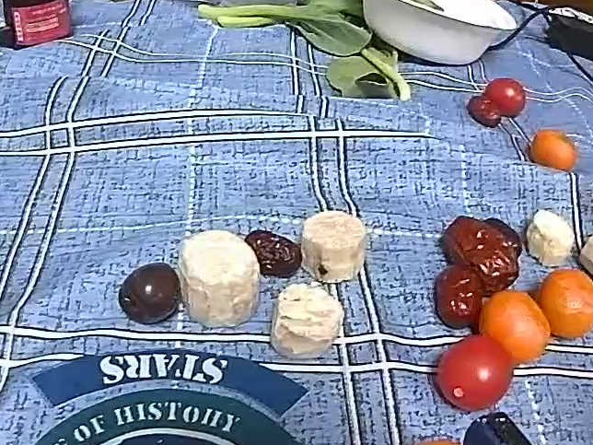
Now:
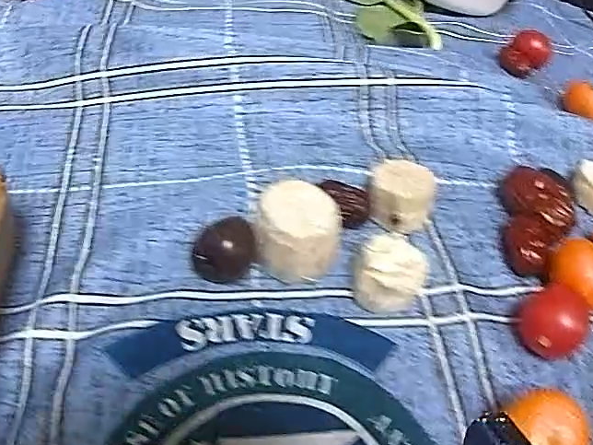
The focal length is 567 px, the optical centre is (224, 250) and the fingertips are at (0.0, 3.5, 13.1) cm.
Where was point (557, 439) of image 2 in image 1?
out of view
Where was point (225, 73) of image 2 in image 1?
[181, 125]
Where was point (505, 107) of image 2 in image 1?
[458, 157]
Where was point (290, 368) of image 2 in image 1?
[197, 406]
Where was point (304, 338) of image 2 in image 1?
[215, 379]
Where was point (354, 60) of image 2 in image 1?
[311, 113]
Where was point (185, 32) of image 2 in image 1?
[153, 85]
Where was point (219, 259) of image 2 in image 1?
[141, 302]
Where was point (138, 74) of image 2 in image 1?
[101, 125]
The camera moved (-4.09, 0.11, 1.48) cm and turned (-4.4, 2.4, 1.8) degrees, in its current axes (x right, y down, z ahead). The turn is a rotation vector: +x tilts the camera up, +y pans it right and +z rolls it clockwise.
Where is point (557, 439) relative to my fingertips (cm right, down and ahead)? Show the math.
Match in image 1: out of view, so can't triangulate
Depth ≈ 15.0 cm
Right of the camera ≈ 10.6 cm
Down from the camera ≈ 6.0 cm
From the fingertips = (right, down, depth) − fingertips = (10.6, 6.0, 15.0) − (0.0, 3.5, 13.1) = (10.6, 2.5, 1.9) cm
Between the fingers? no
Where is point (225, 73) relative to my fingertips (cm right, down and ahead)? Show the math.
Match in image 1: (181, 125)
Lens distortion: small
Corrected for the turn = (181, 125) rotated by (4.4, -2.4, -1.8) degrees = (151, 80)
Shift in x = 151 − 225 = -74 px
Pixels from centre = 151 − 224 = -73 px
Depth = (focal length × move right − pixels from centre × move ahead) / shift = (567 × (-4.09) − (-73) × 1.48) / (-74) = (-2319.03 − (-108.04)) / (-74) = -2210.99 / (-74) = 29.9 cm
Right of the camera ≈ 0.0 cm
Down from the camera ≈ -9.7 cm
From the fingertips = (right, down, depth) − fingertips = (0.0, -9.7, 29.9) − (0.0, 3.5, 13.1) = (0.0, -13.2, 16.8) cm
Between the fingers? no
